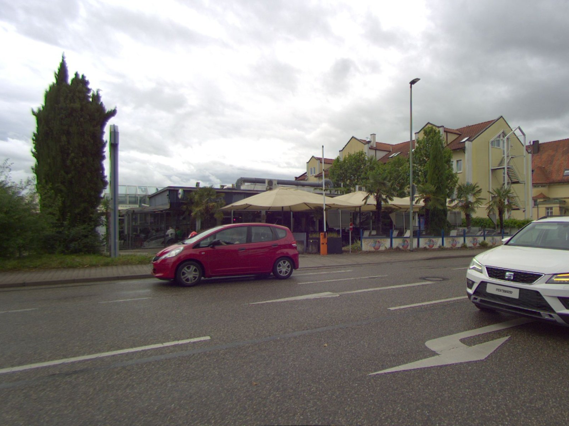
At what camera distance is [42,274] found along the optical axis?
945 centimetres

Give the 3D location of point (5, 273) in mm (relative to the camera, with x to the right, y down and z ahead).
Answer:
(-7447, 1550, 9772)

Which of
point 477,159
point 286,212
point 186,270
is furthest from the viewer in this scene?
point 477,159

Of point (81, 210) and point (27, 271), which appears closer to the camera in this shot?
point (27, 271)

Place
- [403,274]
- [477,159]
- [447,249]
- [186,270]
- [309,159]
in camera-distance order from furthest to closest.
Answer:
1. [309,159]
2. [477,159]
3. [447,249]
4. [403,274]
5. [186,270]

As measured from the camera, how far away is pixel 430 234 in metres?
19.4

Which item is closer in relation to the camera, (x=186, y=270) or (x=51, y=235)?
(x=186, y=270)

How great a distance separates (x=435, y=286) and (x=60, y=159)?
13364 mm

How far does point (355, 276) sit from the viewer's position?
938 cm

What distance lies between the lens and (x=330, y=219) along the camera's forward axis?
1907cm

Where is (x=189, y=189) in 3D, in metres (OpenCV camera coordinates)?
(-6.42, -1.57, 24.27)

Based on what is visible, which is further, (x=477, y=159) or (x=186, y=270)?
(x=477, y=159)

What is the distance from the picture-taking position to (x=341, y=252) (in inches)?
622

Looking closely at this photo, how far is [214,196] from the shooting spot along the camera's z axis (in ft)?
69.4

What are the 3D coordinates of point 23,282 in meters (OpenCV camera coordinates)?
(-6.35, 1.63, 8.89)

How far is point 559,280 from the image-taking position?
4327 millimetres

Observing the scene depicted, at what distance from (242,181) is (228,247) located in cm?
3795

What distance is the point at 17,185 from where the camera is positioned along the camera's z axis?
10.9 m

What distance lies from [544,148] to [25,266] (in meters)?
76.6

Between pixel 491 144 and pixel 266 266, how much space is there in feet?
140

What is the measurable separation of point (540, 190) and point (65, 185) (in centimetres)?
6871

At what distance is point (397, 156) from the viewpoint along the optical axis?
4229 centimetres

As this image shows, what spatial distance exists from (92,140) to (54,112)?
1455 mm
